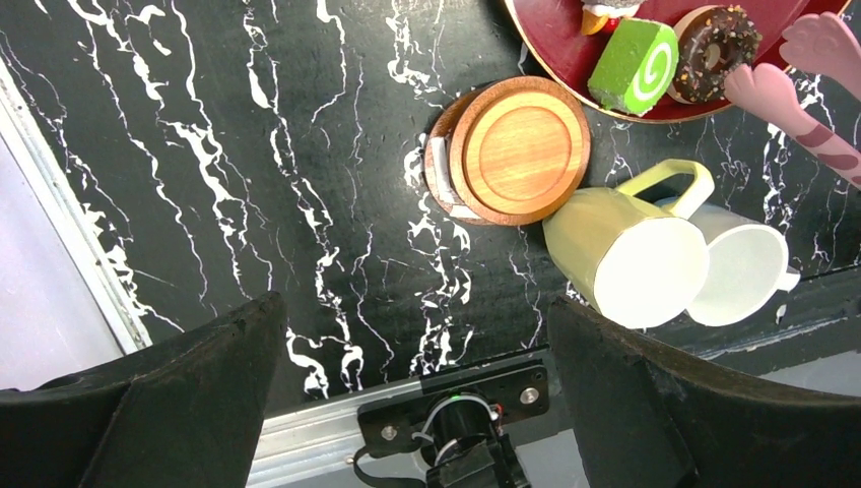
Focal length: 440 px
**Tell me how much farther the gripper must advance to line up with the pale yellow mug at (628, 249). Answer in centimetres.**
9.5 cm

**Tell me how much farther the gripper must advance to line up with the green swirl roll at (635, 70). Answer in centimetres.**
20.1 cm

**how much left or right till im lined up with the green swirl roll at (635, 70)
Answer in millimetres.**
147 mm to the right

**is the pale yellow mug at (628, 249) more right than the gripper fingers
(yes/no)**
yes

